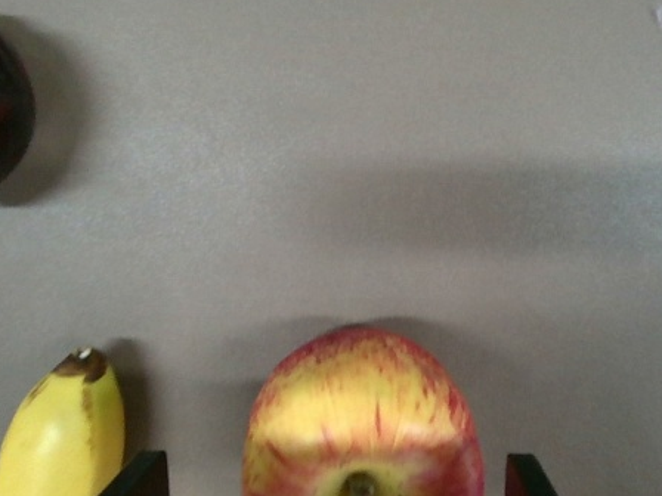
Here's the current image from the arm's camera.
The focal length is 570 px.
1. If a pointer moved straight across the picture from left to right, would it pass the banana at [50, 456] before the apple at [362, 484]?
yes
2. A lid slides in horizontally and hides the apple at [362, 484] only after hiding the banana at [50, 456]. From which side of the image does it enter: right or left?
left
